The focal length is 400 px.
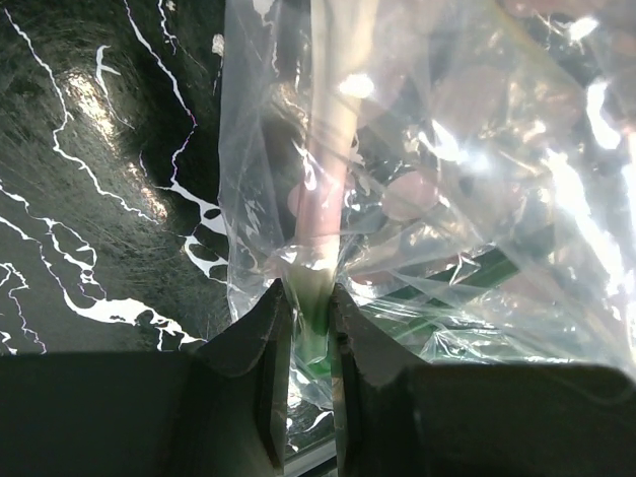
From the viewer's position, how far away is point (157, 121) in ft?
0.475

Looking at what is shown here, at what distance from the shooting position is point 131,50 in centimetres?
13.1

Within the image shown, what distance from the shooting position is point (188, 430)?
0.139 feet

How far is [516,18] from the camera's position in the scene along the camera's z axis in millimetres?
165

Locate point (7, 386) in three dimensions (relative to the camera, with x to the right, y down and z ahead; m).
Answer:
(-0.026, 0.012, 0.032)

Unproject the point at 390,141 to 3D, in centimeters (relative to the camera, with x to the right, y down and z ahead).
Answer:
(3.1, -4.2, 17.1)

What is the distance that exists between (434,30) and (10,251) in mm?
187

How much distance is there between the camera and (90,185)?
0.148m

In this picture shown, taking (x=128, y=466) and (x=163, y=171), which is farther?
(x=163, y=171)

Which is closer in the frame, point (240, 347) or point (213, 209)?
point (240, 347)

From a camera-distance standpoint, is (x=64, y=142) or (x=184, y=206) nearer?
(x=64, y=142)

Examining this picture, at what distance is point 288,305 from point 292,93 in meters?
0.081

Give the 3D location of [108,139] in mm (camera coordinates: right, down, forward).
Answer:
(-76, -36, 142)

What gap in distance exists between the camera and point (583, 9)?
0.570 feet

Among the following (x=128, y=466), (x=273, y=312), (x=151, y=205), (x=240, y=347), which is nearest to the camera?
(x=128, y=466)

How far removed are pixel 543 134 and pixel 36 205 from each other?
22.8 centimetres

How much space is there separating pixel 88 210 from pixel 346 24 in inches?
4.72

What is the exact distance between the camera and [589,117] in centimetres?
20.1

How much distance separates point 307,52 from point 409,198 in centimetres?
7.9

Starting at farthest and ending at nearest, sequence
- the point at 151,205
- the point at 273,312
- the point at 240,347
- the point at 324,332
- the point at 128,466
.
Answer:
1. the point at 151,205
2. the point at 324,332
3. the point at 273,312
4. the point at 240,347
5. the point at 128,466

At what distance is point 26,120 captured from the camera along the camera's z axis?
13.1cm

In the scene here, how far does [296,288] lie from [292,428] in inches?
6.96

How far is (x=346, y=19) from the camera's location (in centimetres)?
14.1
